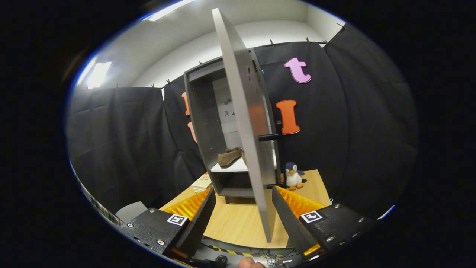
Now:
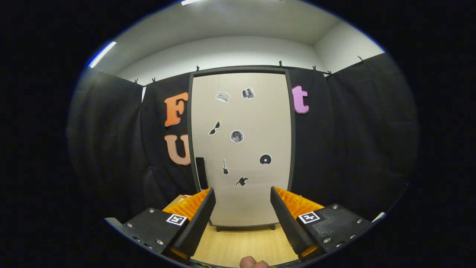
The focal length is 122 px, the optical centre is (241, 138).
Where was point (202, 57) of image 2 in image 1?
[203, 53]
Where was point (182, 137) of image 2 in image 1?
hidden
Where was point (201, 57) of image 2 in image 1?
[202, 52]
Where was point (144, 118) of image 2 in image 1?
[168, 113]
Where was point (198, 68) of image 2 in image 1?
[202, 62]
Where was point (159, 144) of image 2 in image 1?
[184, 131]
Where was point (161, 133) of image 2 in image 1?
[184, 122]
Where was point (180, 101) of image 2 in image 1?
hidden
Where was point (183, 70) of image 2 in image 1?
[190, 67]
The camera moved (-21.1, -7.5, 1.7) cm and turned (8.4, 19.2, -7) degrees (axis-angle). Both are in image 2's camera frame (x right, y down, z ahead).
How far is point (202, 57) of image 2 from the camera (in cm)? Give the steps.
In image 1: (203, 53)
Lens distortion: too large to triangulate
Depth by eye ≈ 90.8 cm
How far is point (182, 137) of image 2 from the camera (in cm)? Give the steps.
In image 1: hidden, so can't triangulate
Depth by eye ≈ 87.9 cm
